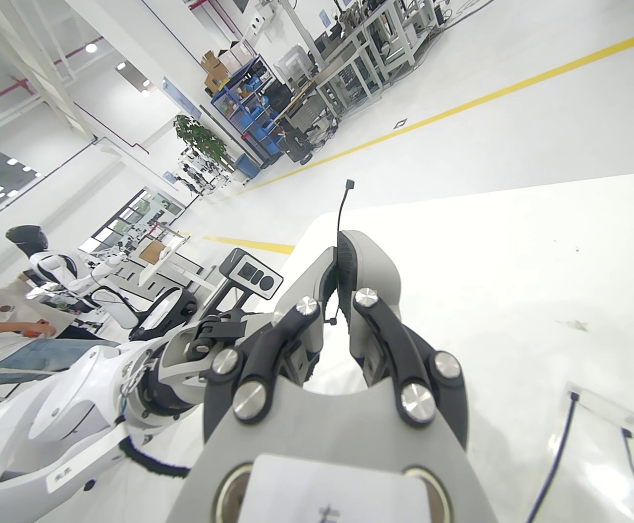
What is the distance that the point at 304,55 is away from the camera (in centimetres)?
358.0

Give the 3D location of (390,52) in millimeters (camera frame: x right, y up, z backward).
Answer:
(769, 2742, -3150)

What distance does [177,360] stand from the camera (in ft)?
0.56

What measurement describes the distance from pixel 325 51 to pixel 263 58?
1443 mm

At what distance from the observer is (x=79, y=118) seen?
476.2 centimetres

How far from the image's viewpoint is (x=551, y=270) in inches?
8.96

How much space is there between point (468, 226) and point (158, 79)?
5.96 metres

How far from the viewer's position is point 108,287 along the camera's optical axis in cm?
211.1

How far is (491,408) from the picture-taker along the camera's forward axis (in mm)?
192

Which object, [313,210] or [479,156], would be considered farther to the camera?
[313,210]

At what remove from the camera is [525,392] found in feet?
0.61

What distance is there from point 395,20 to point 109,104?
615.9 cm

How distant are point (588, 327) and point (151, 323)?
9.770 ft

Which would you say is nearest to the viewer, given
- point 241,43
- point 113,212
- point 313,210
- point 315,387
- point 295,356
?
point 295,356

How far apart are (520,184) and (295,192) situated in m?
2.49

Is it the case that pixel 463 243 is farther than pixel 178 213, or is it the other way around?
pixel 178 213

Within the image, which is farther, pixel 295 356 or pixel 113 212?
pixel 113 212

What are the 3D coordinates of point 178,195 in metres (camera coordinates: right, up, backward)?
(-4.203, 1.312, -5.862)

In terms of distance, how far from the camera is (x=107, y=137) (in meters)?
5.07

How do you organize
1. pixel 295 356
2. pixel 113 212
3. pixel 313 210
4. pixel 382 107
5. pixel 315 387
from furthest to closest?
pixel 113 212 > pixel 382 107 > pixel 313 210 > pixel 315 387 > pixel 295 356

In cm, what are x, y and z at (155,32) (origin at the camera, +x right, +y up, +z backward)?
(-308.5, 361.8, -374.5)

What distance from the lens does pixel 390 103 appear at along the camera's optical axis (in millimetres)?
2833

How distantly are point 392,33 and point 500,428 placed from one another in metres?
4.25
